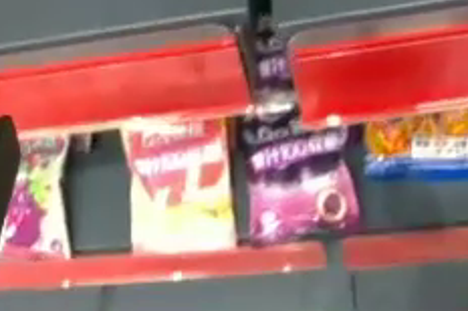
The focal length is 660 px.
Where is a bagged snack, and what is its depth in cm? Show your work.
Location: (178, 152)
Edge pixels: (131, 189), (228, 181)
Size in pixels = sqrt((228 - 131)**2 + (189 - 181)**2) = 97 px
True size ~ 10.4 cm
Depth = focal length * true size / size in pixels = 660 * 10.4 / 97 = 70.8 cm
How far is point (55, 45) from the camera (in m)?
0.292
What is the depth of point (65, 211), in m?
0.727
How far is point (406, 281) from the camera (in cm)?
100.7
